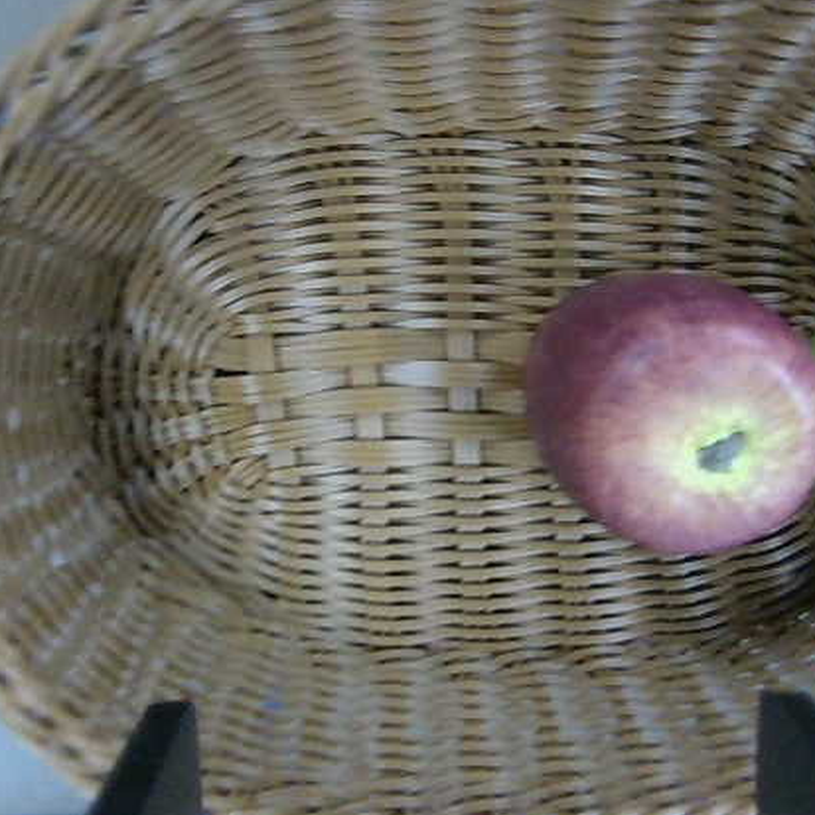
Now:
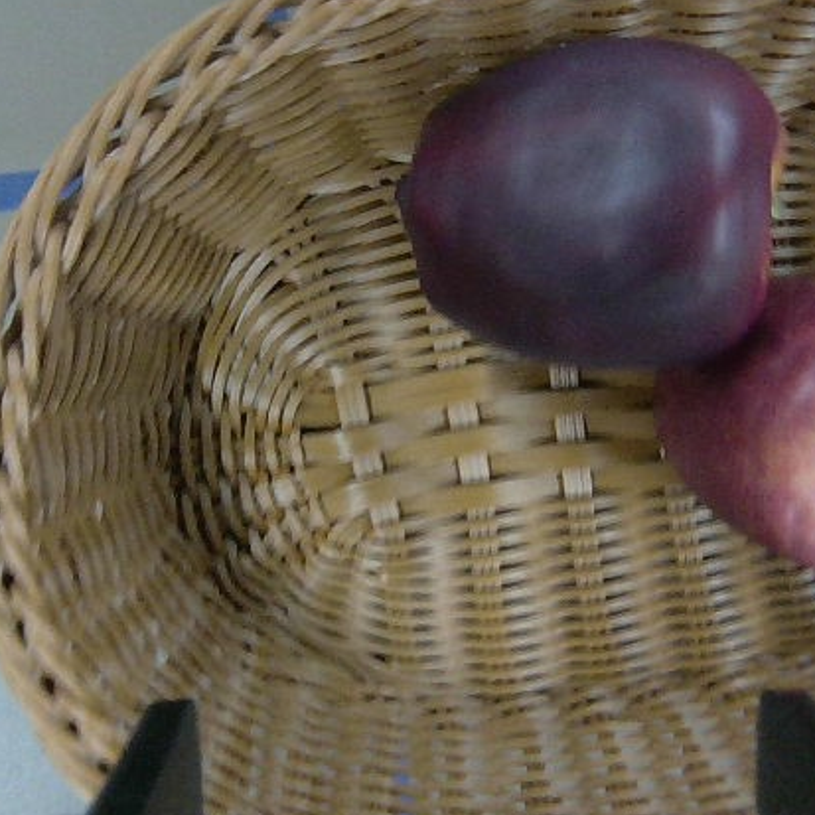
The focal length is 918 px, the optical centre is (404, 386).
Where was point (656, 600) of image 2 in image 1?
[534, 574]
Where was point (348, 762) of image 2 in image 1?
[221, 682]
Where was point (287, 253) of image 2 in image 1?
[213, 206]
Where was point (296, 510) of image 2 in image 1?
[202, 446]
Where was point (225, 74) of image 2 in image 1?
[142, 27]
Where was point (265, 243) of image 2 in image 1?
[195, 195]
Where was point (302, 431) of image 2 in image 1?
[214, 372]
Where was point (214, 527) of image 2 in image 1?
[125, 453]
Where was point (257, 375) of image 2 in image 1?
[177, 316]
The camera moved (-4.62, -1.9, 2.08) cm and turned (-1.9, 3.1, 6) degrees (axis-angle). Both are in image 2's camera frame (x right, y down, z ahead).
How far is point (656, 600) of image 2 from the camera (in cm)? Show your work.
In image 1: (534, 574)
Lens distortion: small
Corrected for the turn = (534, 574) rotated by (1.9, -3.1, -6) degrees = (500, 530)
Shift in x = 500 − 656 = -156 px
Pixels from centre = 500 − 404 = 96 px
Depth = (focal length × move right − pixels from centre × move ahead) / shift = (918 × (-4.62) − 96 × 2.08) / (-156) = (-4241.16 − 199.68) / (-156) = -4440.84 / (-156) = 28.5 cm
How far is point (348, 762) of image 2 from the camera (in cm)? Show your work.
In image 1: (221, 682)
Lens distortion: small
Corrected for the turn = (221, 682) rotated by (1.9, -3.1, -6) degrees = (202, 672)
Shift in x = 202 − 348 = -146 px
Pixels from centre = 202 − 404 = -202 px
Depth = (focal length × move right − pixels from centre × move ahead) / shift = (918 × (-4.62) − (-202) × 2.08) / (-146) = (-4241.16 − (-420.16)) / (-146) = -3821 / (-146) = 26.2 cm
